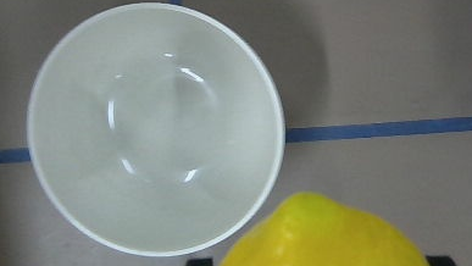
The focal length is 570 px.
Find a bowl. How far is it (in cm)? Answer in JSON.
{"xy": [155, 117], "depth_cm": 40.2}
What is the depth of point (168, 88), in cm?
39.9
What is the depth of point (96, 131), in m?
0.387
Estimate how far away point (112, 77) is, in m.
0.389
